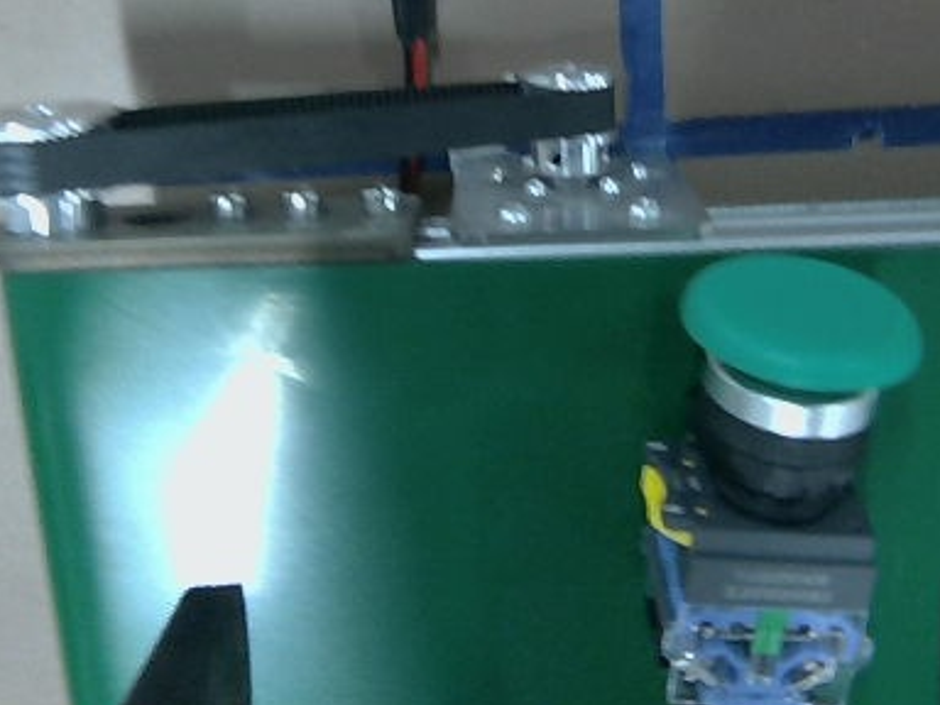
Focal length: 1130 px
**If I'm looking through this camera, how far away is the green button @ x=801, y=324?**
It's roughly 20.0 cm from the lens.

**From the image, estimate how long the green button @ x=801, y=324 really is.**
Around 4.3 cm long.

